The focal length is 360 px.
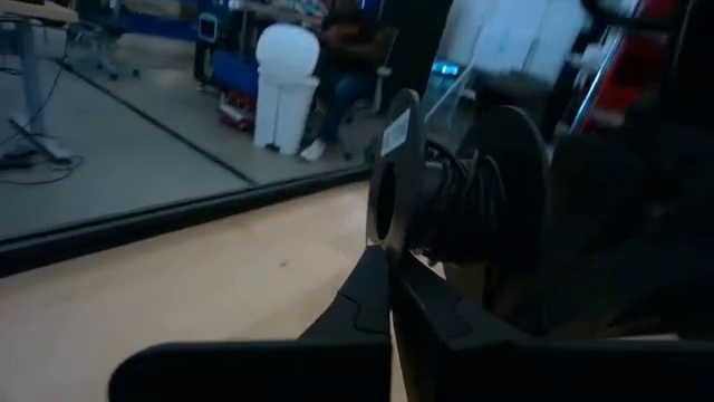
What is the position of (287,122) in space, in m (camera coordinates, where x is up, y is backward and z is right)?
(0.620, -2.748, -0.548)

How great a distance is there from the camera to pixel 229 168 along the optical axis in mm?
2407

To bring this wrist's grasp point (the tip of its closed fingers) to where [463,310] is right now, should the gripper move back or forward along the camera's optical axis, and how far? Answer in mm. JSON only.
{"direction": "back", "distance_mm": 42}

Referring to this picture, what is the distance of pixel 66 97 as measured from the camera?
286.6 cm

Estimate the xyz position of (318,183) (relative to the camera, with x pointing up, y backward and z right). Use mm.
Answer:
(26, -469, -53)

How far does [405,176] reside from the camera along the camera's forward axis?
105 mm

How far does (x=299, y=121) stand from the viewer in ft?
8.975

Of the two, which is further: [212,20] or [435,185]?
[212,20]

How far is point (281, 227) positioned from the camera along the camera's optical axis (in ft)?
1.242

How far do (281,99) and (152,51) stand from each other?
259.5 cm

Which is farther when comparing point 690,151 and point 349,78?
point 349,78

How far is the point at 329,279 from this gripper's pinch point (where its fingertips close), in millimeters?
217

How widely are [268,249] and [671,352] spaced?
0.324 meters

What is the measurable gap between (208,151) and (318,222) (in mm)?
2428

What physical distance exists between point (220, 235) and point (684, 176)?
32.7 cm

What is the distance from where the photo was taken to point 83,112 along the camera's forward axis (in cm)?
268.2

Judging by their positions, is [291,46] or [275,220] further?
[291,46]

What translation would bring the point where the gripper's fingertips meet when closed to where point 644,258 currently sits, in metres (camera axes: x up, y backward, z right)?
(0.001, -0.007, 0.083)

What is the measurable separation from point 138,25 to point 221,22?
42.43 inches

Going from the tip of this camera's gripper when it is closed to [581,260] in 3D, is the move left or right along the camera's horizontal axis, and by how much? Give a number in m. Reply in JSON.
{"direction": "right", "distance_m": 0.067}

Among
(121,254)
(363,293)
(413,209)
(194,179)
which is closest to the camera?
(363,293)

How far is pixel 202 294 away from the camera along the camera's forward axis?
26.5 cm

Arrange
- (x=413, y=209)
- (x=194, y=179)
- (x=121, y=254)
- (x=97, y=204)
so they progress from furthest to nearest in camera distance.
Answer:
(x=194, y=179) → (x=97, y=204) → (x=121, y=254) → (x=413, y=209)

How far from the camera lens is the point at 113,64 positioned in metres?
3.742

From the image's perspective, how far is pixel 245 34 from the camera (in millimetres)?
3417

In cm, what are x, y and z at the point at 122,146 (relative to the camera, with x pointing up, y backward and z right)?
(36.7, -230.8, -152.9)

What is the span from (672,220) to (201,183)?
7.346ft
